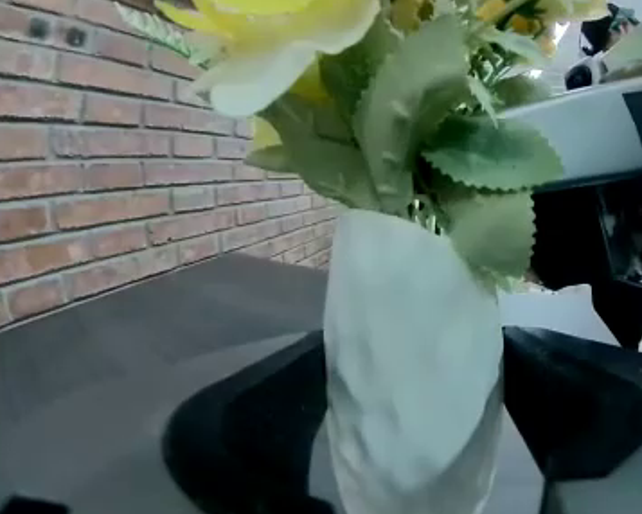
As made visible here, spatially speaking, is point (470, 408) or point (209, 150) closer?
point (470, 408)

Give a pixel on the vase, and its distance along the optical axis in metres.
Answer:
[410, 376], 0.068 metres

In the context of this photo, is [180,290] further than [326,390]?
Yes

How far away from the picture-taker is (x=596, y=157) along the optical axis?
46mm

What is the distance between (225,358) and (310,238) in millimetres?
762

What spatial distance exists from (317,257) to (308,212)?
0.638 ft

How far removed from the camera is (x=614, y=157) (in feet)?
0.140

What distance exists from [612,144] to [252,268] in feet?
2.128

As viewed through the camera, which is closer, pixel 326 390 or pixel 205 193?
pixel 326 390

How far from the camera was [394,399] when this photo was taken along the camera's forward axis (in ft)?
0.234

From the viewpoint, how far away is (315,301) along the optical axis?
1.594 feet

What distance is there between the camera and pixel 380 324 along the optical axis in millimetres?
69

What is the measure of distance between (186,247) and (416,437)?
673 mm

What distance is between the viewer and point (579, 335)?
0.275 meters

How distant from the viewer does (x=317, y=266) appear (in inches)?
45.28

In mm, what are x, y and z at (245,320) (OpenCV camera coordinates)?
(-116, 97, 436)

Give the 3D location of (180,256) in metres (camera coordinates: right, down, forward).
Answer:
(-0.322, 0.005, 0.642)

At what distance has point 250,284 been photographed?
1.849 ft
